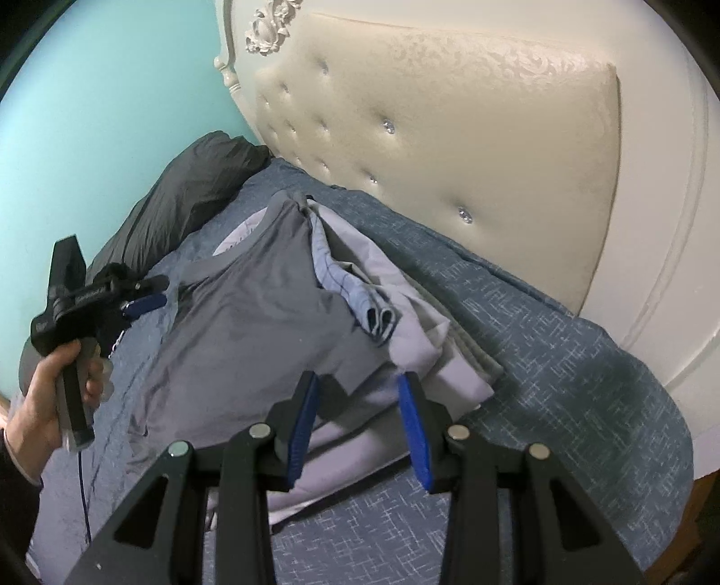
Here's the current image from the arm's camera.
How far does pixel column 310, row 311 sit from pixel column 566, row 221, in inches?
7.7 inches
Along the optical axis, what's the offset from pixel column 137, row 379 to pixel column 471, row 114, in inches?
-11.2 inches
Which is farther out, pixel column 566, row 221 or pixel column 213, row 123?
pixel column 213, row 123
